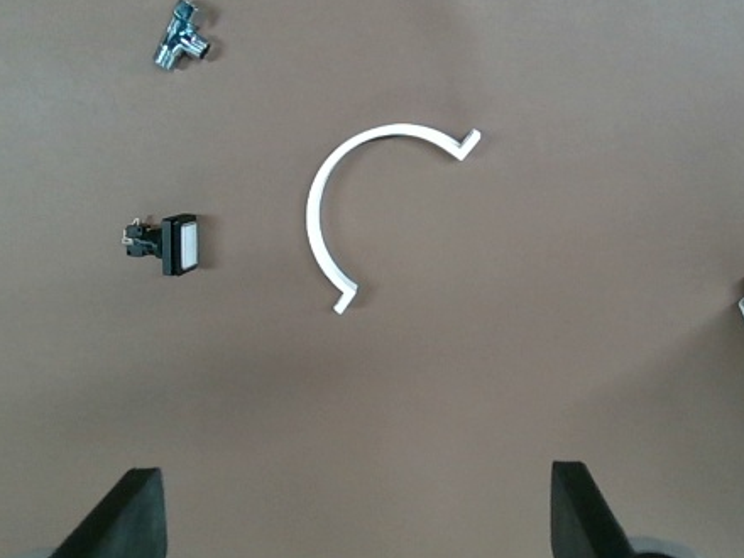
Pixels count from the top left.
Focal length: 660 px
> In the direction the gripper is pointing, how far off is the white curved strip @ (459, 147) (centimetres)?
approx. 40.1 cm
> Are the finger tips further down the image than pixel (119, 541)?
no
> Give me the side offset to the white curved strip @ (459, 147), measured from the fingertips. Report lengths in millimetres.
right 57 mm
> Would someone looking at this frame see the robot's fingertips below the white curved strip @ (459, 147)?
yes
